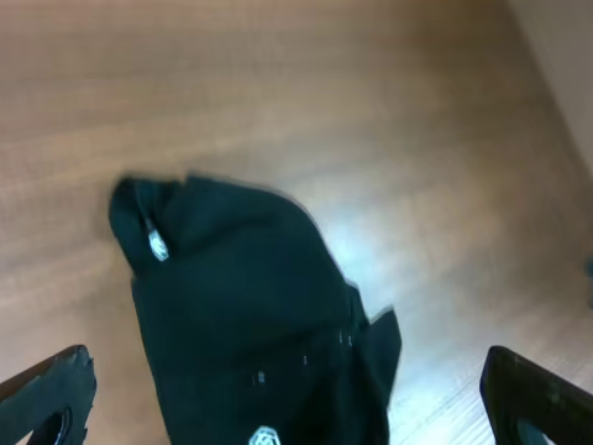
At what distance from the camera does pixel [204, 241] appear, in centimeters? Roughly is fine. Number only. 29
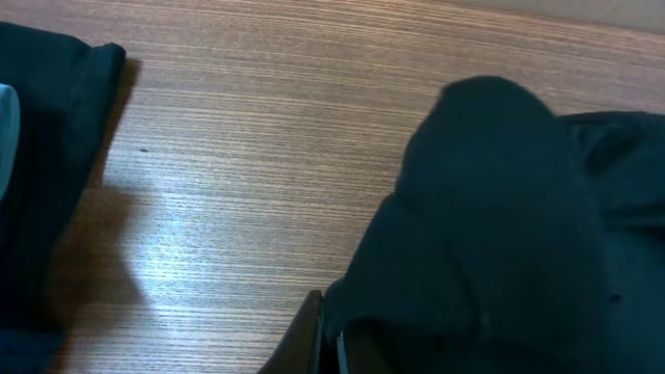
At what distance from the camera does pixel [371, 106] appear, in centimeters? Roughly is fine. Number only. 24
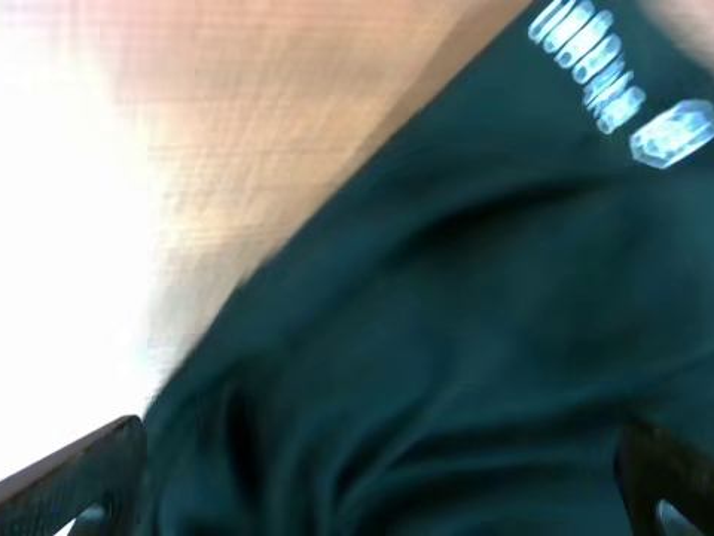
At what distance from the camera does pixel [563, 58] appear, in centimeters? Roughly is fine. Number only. 15
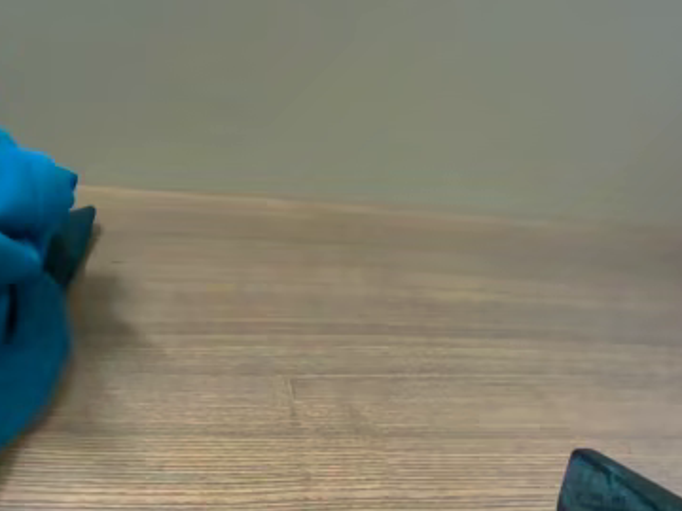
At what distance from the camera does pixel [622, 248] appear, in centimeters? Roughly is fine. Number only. 68
